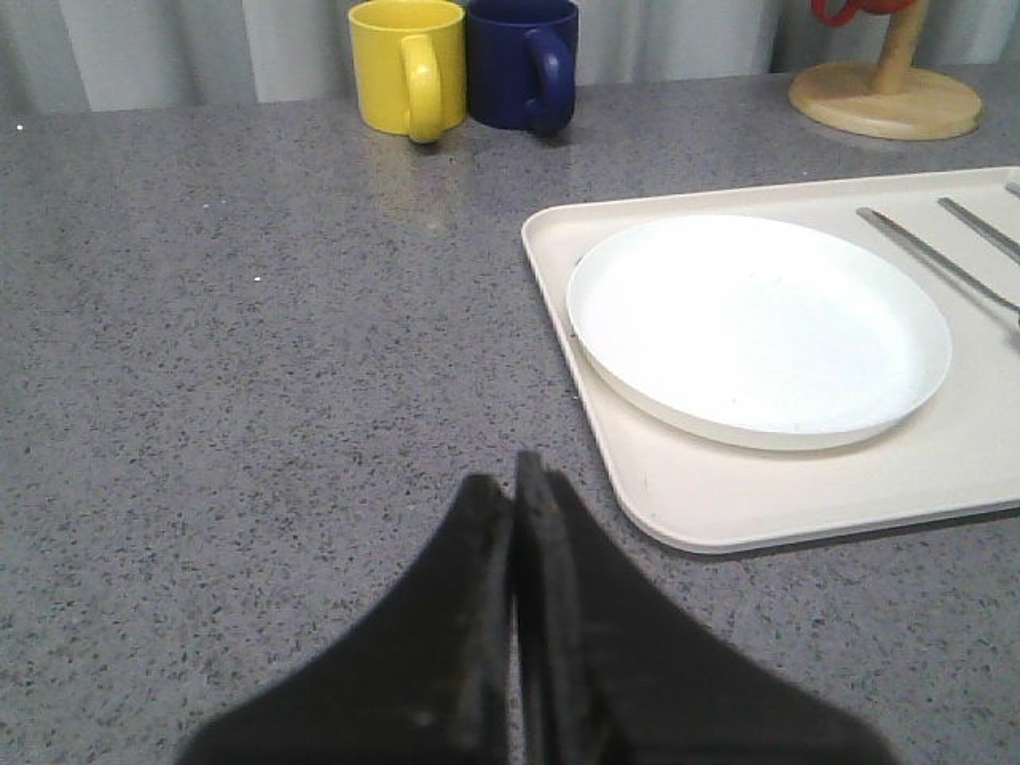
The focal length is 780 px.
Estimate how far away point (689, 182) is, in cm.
54.8
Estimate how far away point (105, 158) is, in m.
0.58
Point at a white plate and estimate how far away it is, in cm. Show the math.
Position in the image: (759, 333)
Edges: (567, 295), (947, 371)
Span in the image = sqrt((947 - 567)^2 + (371 - 295)^2) = 388 px
Real span ≈ 18.2 cm
Depth = focal length * real span / span in the image = 780 * 18.2 / 388 = 36.6 cm
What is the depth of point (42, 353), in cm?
39.8
